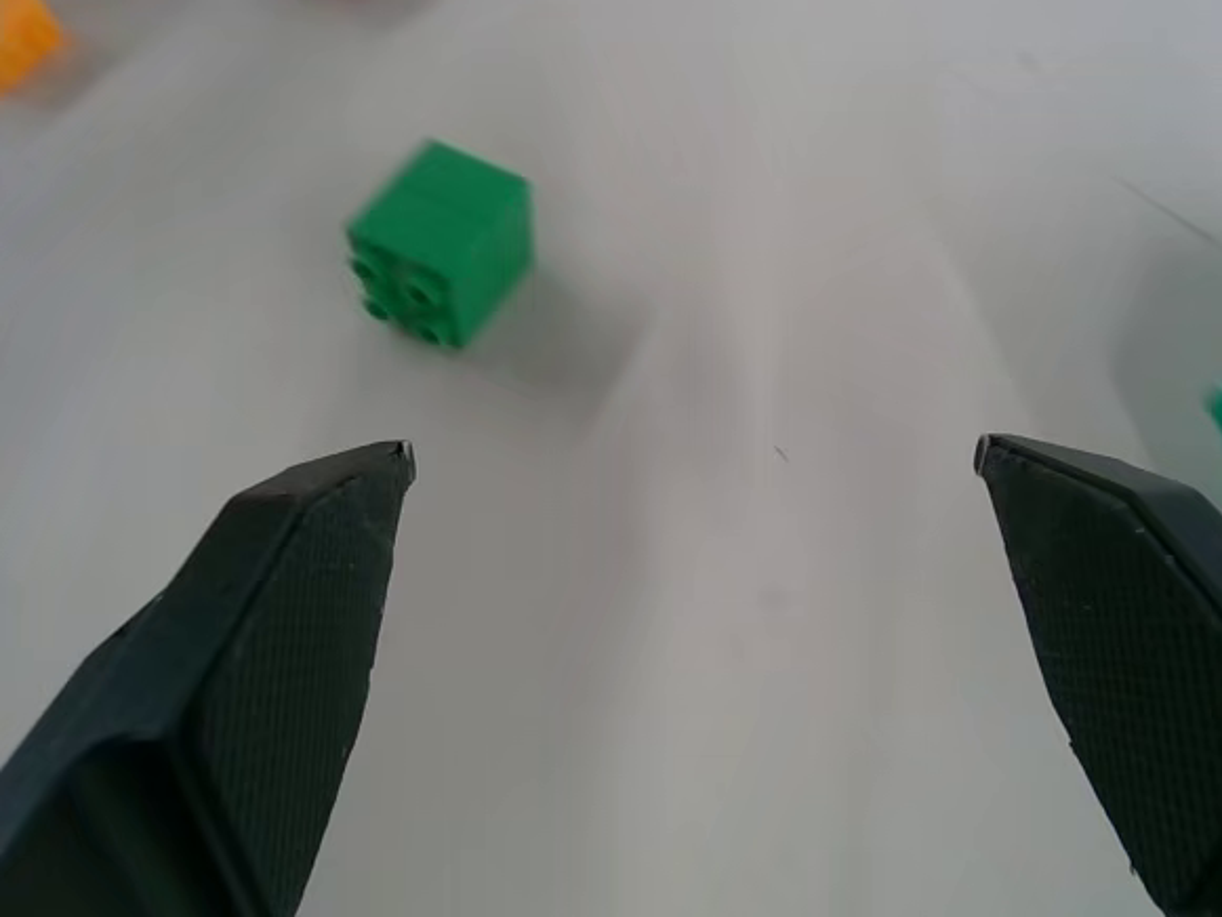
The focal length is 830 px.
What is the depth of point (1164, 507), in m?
0.072
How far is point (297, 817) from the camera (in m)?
0.070
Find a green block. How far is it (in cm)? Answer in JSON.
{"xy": [440, 240], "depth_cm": 19.4}
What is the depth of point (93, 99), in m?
0.245
